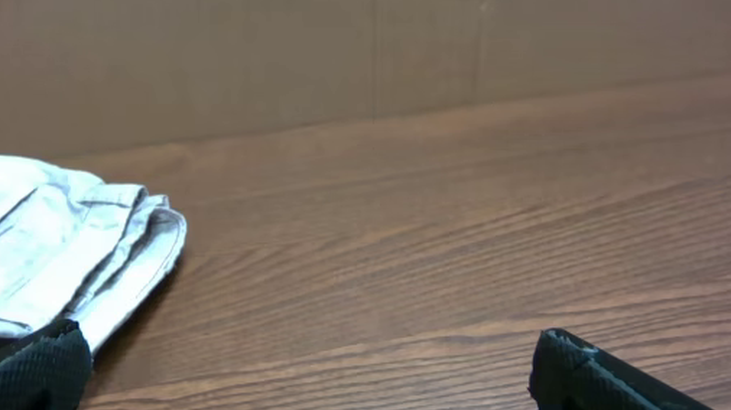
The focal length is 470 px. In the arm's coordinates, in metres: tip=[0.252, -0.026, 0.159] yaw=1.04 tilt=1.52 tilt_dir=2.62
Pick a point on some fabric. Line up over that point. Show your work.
Fabric: at (0, 244)
Going straight down, the gripper lands: below the image
Gap right in the image ≈ -0.252 m
Gap up in the image ≈ 0.226 m
Image right, in the arm's axes = (cos(yaw), sin(yaw)) = (cos(1.04), sin(1.04)) = (0.506, 0.862)
Image up, in the arm's axes = (-sin(yaw), cos(yaw)) = (-0.862, 0.506)
Move = gap right × image right + gap up × image up = -0.252 × (0.506, 0.862) + 0.226 × (-0.862, 0.506) = (-0.322, -0.103) m
Goal = tip + move = (0.252, -0.026) + (-0.322, -0.103) = (-0.070, -0.129) m
Length of the move = √((-0.322)² + (-0.103)²) = 0.338 m
Already lined up (within 0.02 m)? 0.338 ≥ 0.02, so no
